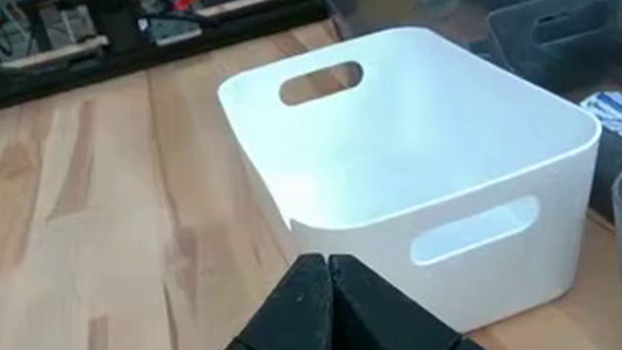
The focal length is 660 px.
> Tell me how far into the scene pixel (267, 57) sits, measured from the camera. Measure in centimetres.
67.2 centimetres
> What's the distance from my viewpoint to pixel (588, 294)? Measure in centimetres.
30.5 centimetres
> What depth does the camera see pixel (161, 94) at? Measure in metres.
0.633 metres
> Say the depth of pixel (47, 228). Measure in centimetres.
44.7 centimetres
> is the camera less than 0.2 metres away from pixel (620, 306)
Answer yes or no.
No
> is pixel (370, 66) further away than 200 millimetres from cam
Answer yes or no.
Yes
